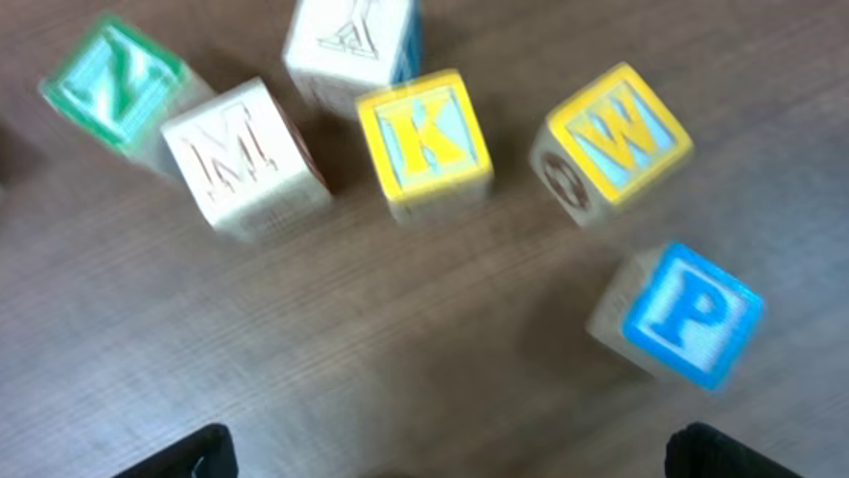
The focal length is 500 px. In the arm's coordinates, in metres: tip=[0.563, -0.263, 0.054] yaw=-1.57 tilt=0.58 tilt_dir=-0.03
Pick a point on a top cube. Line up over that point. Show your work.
Top cube: at (353, 52)
Spot straight below the gripper: (452, 407)
Gap right in the image ≈ -0.028 m
Gap up in the image ≈ 0.098 m
Image right, in the arm's axes = (cos(yaw), sin(yaw)) = (cos(-1.57), sin(-1.57)) = (0.001, -1.000)
Image up, in the arm's axes = (-sin(yaw), cos(yaw)) = (1.000, 0.001)
Move = gap right · image right + gap up · image up = -0.028 · (0.001, -1.000) + 0.098 · (1.000, 0.001) = (0.098, 0.028) m
Goal = tip + move = (0.563, -0.263) + (0.098, 0.028) = (0.661, -0.235) m
Length of the move = √(0.098² + 0.028²) = 0.102 m
Lined up before the move (within 0.02 m)? 0.102 ≥ 0.02, so no
